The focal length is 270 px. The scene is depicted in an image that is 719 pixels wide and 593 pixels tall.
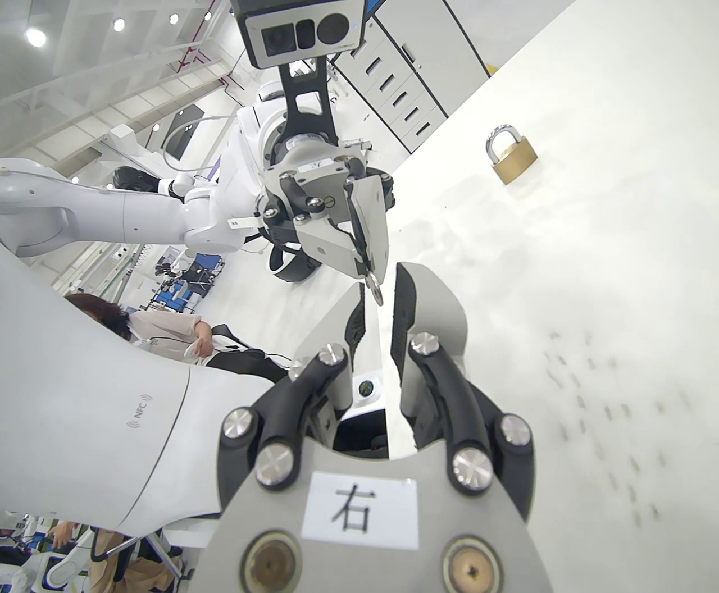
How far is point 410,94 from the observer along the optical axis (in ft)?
5.660

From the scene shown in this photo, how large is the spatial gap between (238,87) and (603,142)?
6658mm

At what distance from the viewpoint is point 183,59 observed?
4.682m

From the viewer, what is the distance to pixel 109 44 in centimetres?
326.4

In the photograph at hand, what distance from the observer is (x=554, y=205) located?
0.259 m

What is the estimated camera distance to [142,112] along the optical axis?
13.584ft

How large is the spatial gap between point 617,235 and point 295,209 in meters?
0.243

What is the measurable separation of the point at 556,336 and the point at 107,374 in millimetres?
468

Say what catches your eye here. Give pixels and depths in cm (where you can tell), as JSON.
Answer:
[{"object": "padlock", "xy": [512, 156], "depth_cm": 30.3}, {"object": "key", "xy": [374, 291]}]

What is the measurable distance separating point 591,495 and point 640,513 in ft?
0.080

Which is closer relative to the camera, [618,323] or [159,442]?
[618,323]

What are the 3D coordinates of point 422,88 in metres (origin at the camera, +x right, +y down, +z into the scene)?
(0.380, -1.239, 1.708)

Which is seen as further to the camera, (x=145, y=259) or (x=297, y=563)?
(x=145, y=259)

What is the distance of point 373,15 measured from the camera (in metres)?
1.437

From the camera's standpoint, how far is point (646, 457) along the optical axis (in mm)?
136

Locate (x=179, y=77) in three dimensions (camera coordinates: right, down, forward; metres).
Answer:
(-3.391, -3.730, 4.652)

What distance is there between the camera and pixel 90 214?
1.299 feet

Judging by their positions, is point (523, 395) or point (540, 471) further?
point (523, 395)
